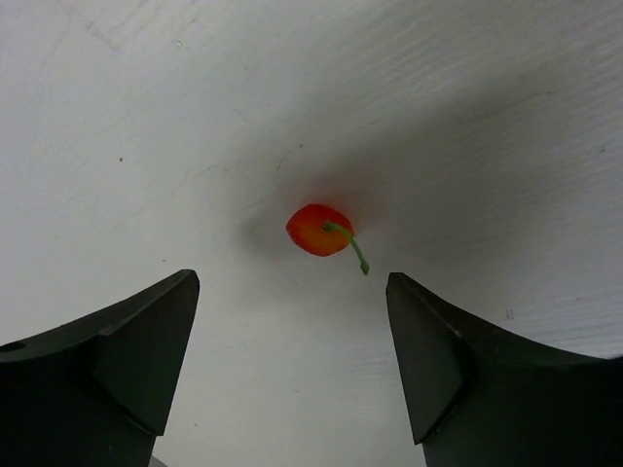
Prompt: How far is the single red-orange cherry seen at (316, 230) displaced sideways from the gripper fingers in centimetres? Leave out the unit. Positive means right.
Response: 1.0

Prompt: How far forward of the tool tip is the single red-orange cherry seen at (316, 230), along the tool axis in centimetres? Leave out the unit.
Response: 1.3

